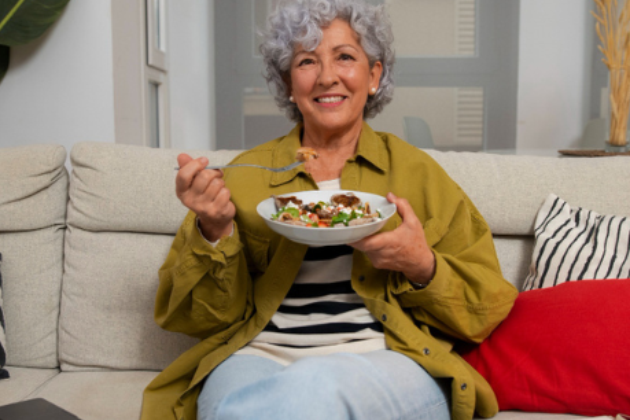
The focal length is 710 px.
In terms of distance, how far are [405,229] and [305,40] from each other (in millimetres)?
534

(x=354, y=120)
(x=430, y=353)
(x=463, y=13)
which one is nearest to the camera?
(x=430, y=353)

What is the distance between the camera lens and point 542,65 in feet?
12.2

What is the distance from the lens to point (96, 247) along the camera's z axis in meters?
1.78

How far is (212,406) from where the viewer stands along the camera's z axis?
1.24 m

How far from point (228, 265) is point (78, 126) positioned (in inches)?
57.5

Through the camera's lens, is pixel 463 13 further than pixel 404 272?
Yes

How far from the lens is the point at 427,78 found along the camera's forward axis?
375 centimetres

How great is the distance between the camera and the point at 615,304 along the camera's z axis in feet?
4.57

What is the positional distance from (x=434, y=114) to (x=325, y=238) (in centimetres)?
274

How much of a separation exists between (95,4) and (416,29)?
178cm

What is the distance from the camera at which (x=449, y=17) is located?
12.2 feet

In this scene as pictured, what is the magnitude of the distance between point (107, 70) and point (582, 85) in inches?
96.5

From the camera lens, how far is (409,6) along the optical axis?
372 cm

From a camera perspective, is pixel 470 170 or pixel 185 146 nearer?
pixel 470 170

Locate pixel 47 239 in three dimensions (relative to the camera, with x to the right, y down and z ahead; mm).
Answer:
(-688, 76, 1813)

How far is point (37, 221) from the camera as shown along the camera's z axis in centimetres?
181

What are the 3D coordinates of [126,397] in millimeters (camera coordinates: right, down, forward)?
(-410, 408, 1531)

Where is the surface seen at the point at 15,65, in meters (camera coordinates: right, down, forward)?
(-1.08, -0.52, 2.56)

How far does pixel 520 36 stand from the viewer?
3713 millimetres

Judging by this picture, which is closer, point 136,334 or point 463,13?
point 136,334

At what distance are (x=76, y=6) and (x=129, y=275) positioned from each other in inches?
49.3

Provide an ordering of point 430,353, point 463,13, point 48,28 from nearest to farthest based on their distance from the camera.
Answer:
point 430,353 → point 48,28 → point 463,13
